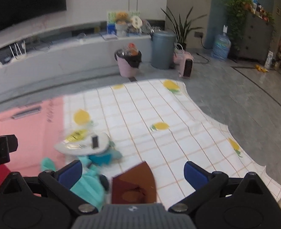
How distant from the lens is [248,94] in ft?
4.58

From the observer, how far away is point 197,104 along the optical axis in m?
1.18

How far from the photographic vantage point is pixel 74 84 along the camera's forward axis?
52.43 inches

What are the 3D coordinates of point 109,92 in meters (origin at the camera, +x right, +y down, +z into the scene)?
(-0.099, -0.072, 0.505)

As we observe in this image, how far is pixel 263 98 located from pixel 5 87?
283.3 centimetres

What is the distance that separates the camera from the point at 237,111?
1.15m

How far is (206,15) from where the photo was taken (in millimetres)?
1807

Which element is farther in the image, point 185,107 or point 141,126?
point 185,107

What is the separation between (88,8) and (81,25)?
21.2 centimetres

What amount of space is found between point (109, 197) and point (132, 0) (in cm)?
184.5

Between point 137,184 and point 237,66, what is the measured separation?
2427mm

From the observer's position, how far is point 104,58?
1.53 metres

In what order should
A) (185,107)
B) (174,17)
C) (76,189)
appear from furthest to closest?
1. (174,17)
2. (185,107)
3. (76,189)

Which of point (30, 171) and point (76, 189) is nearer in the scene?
point (76, 189)

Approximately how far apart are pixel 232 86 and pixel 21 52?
228.4cm

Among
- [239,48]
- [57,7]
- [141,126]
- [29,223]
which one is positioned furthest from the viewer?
[239,48]

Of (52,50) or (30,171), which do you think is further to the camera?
(52,50)

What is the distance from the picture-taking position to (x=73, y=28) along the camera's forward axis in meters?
1.43

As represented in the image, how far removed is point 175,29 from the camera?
1.69 meters

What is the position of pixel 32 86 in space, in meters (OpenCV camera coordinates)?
(-1.084, -0.298, 1.312)

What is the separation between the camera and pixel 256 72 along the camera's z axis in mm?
1982

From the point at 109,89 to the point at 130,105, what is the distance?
0.11 metres

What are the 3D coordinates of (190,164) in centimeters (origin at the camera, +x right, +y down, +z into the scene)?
(4.3, 4.3, 12.7)
